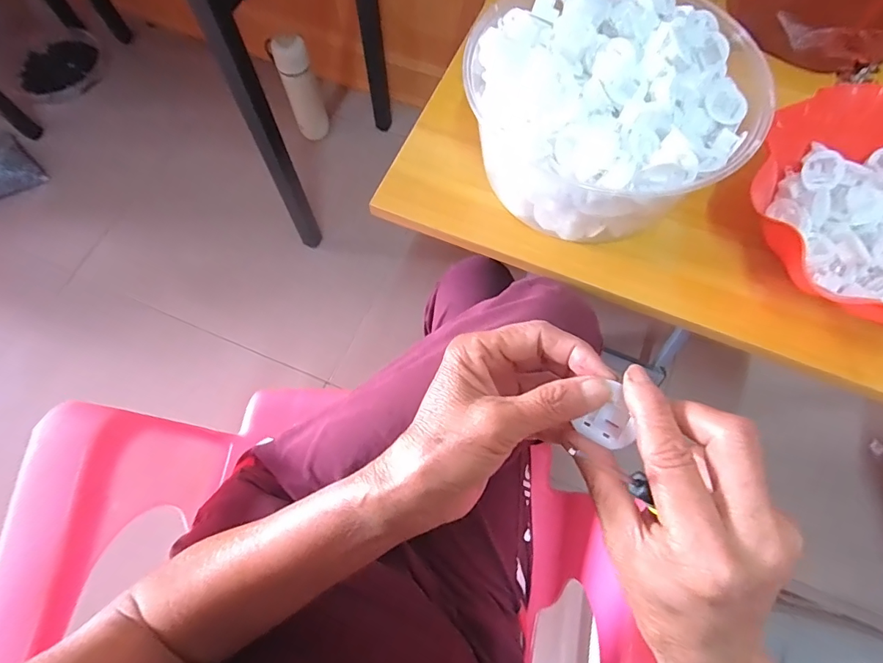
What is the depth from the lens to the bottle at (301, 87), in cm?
101.9
